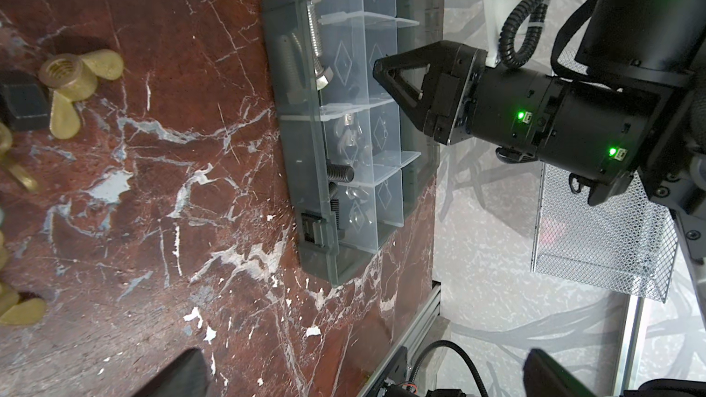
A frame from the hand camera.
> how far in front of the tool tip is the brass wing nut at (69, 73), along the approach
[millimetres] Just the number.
90
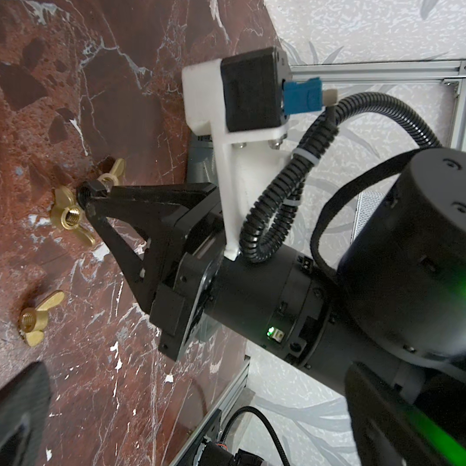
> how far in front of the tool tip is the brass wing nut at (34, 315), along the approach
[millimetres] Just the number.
79
